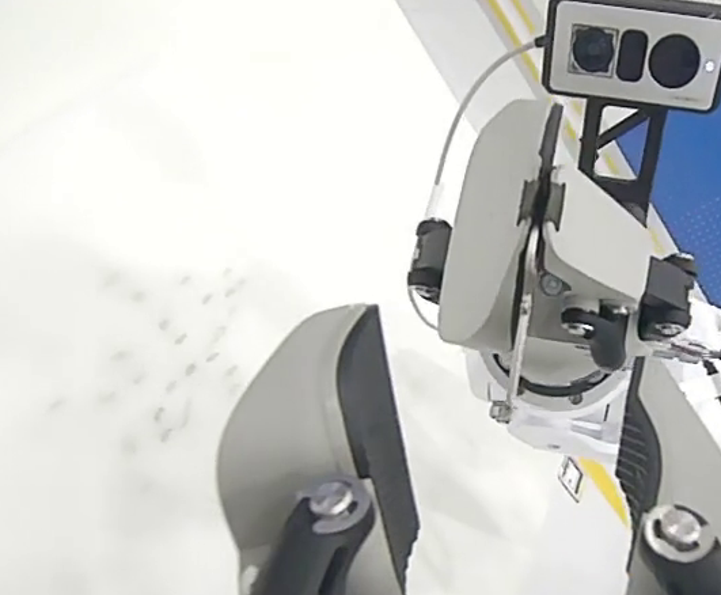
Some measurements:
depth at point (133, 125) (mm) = 388
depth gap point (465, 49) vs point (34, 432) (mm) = 2302
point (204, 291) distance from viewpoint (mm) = 373
